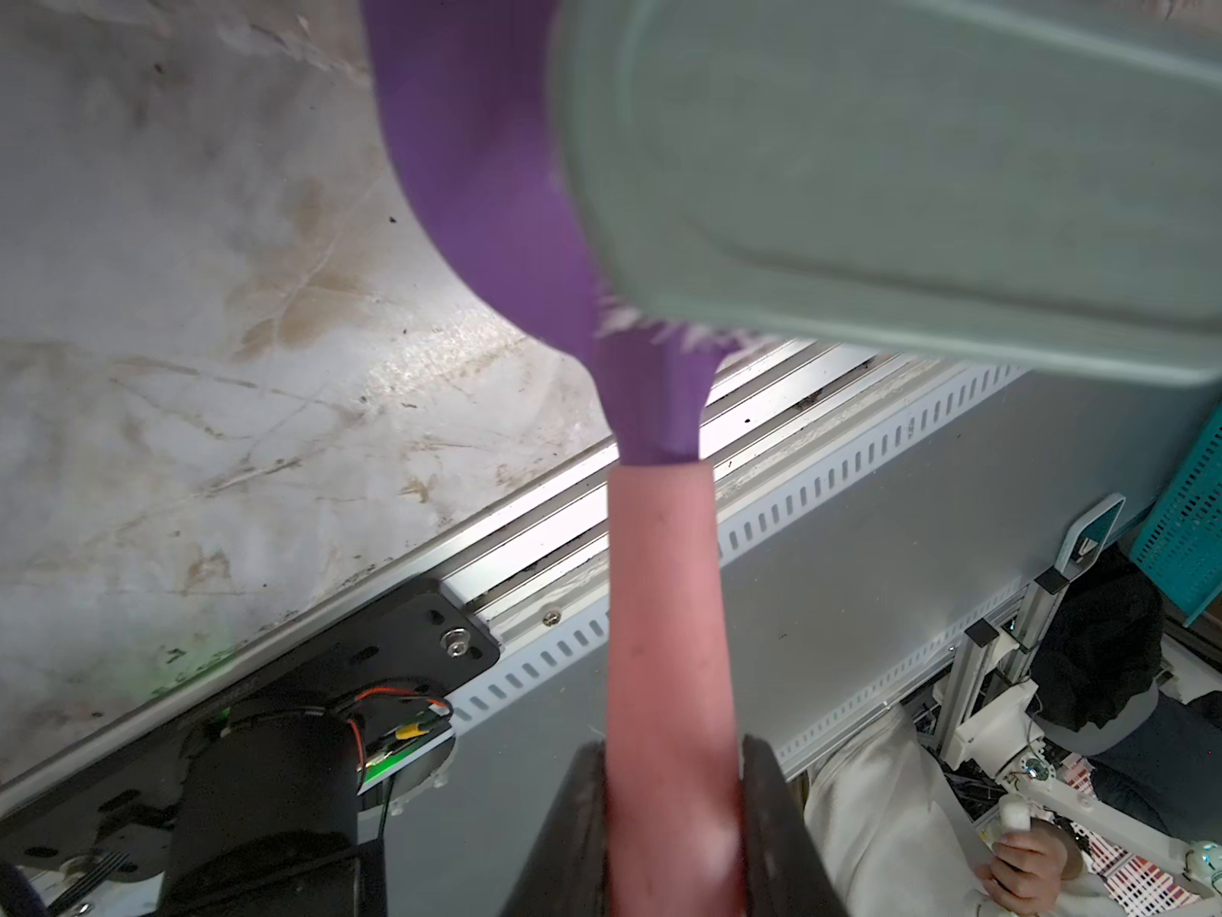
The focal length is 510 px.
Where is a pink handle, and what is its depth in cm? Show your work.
Position in the image: (672, 762)
Edges: (608, 693), (731, 689)
Size in pixels = sqrt((731 - 608)^2 + (693 - 689)^2) = 123 px
Actual size: about 1.9 cm
Depth = focal length * actual size / size in pixels = 510 * 1.9 / 123 = 7.9 cm
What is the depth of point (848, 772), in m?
0.846
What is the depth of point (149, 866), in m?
0.229
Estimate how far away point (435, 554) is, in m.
0.236
